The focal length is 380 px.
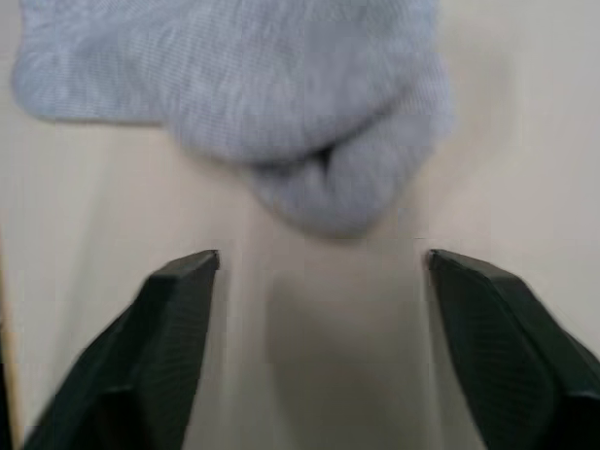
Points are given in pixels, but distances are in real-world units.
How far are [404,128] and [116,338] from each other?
0.072 metres

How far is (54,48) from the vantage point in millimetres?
134

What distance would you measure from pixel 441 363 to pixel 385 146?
5.4 centimetres

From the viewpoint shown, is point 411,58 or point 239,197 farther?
point 239,197

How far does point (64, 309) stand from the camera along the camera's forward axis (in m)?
0.122

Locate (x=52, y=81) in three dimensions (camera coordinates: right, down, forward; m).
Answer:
(-0.086, -0.050, 0.131)

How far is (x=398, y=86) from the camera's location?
83 millimetres

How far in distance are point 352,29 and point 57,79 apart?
10.7cm

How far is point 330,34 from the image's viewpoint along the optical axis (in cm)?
8.4

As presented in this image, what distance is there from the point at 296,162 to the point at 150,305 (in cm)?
4.7

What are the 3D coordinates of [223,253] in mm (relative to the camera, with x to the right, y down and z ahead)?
(-23, 8, 114)

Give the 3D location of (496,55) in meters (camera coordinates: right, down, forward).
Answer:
(0.057, -0.049, 0.108)

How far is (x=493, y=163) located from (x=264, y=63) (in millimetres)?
65

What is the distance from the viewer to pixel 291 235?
4.27 inches

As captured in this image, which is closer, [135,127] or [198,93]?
[198,93]

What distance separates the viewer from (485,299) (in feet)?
0.238

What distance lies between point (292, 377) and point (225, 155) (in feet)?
0.196

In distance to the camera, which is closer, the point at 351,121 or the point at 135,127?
the point at 351,121

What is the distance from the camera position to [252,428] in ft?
0.319

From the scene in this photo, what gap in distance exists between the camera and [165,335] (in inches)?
2.61

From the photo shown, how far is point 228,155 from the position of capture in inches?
3.77
